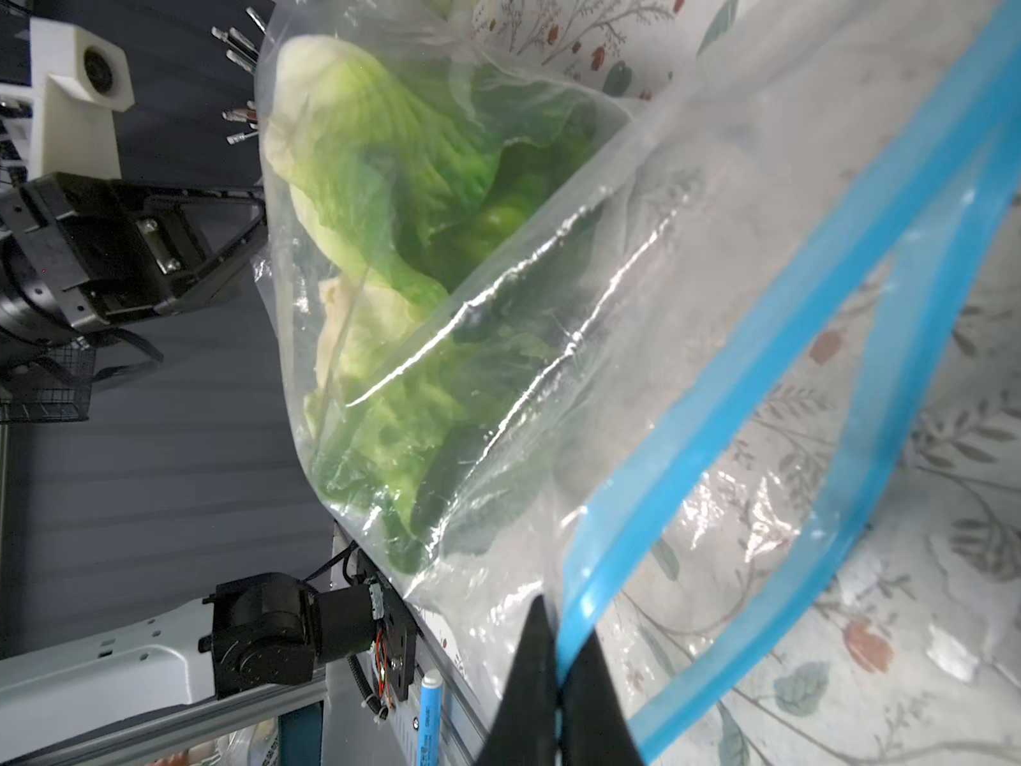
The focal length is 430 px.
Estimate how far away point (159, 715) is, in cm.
34.2
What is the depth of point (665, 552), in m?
0.177
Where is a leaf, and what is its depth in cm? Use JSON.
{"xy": [802, 687], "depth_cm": 13.3}
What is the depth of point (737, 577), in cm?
15.2
